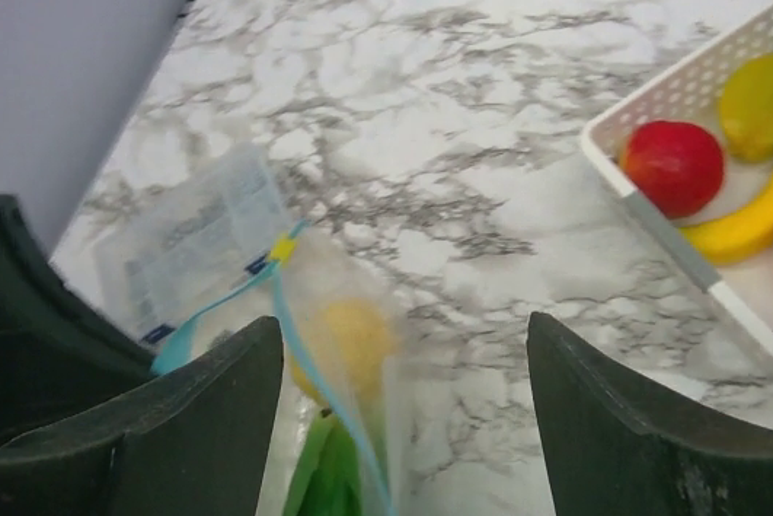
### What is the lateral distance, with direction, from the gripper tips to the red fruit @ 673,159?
179mm right

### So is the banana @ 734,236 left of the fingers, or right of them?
right

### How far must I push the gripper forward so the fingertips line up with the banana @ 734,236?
183mm

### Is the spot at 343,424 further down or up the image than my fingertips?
down

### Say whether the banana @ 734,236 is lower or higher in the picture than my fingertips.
higher

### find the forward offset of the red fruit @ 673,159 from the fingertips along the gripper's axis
220mm

